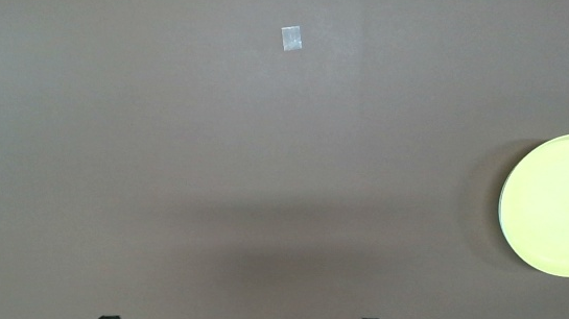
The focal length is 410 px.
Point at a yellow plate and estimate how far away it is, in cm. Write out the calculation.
Pixel: (548, 205)
Endpoints: (548, 141), (548, 272)
Apparent span = 272 − 141 = 131 px
Physical span ≈ 17.8 cm
Distance from the camera = focal length × physical span / apparent span = 410 × 17.8 / 131 = 55.7 cm
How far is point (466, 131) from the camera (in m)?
0.530
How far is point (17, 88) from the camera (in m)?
0.574
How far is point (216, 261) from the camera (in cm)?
58.5
